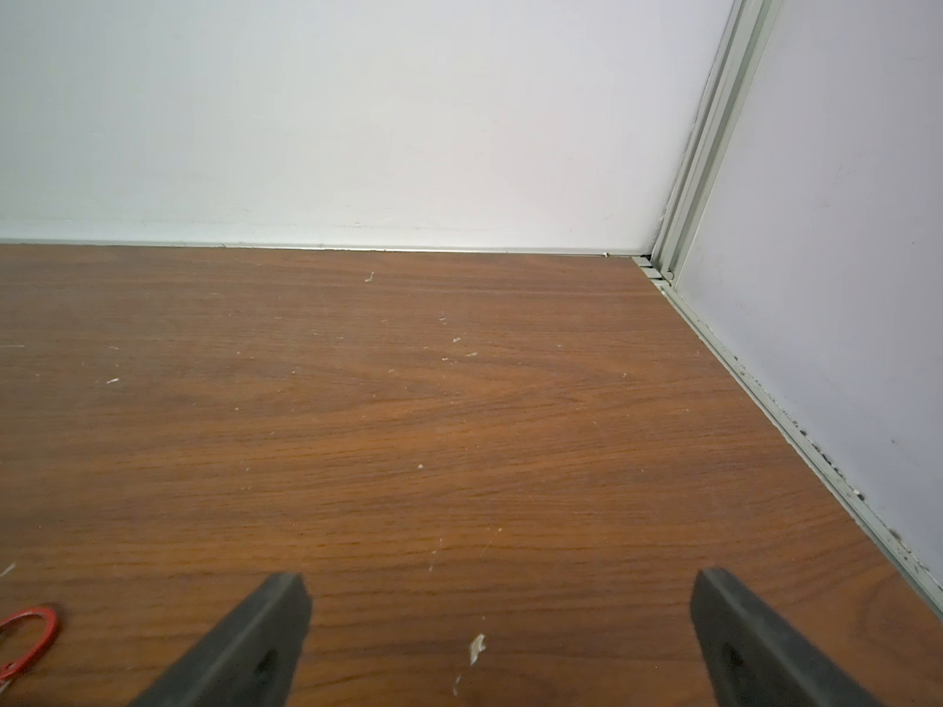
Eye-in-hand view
**Euclidean distance, fingertips → the red carabiner? Report lengths in cm. No need to be exact.**
20

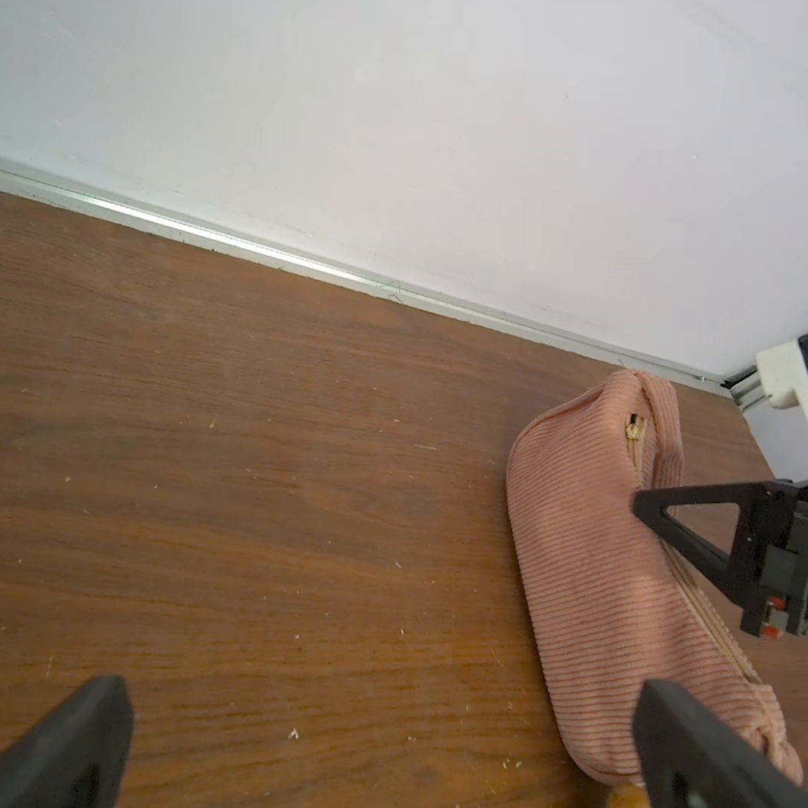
**Euclidean distance, fingertips → the salmon-pink ribbed bag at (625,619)? Report lengths in cm. No need to be exact.**
28

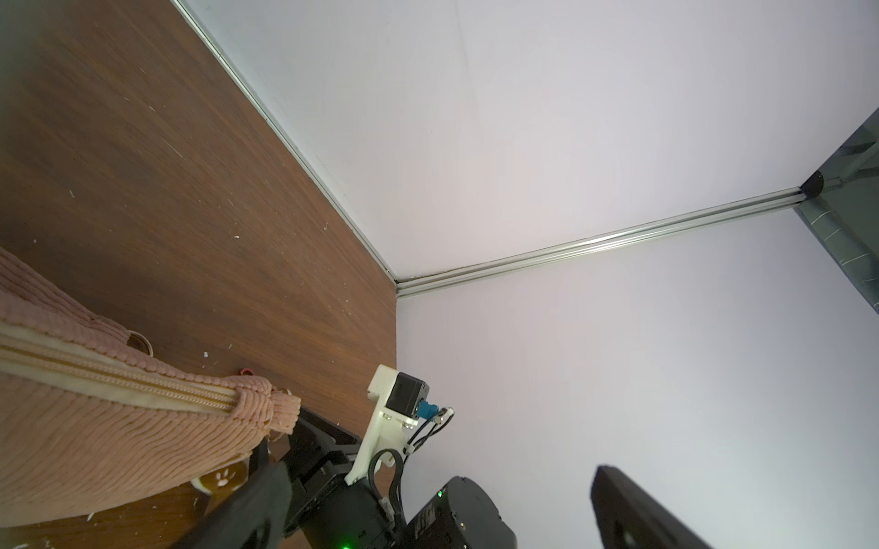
**Euclidean distance, fingertips → the salmon-pink ribbed bag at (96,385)? Report lengths in cm. No need to be exact.**
16

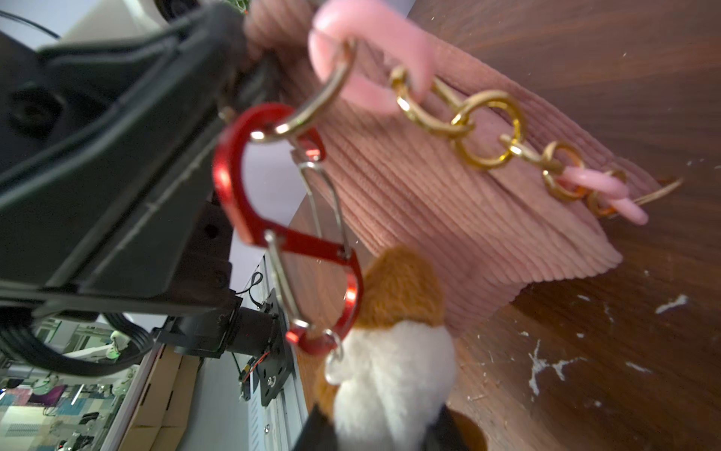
**Euclidean distance, fingertips → the salmon-pink ribbed bag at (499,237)? Report lengths in cm. No need to be exact.**
7

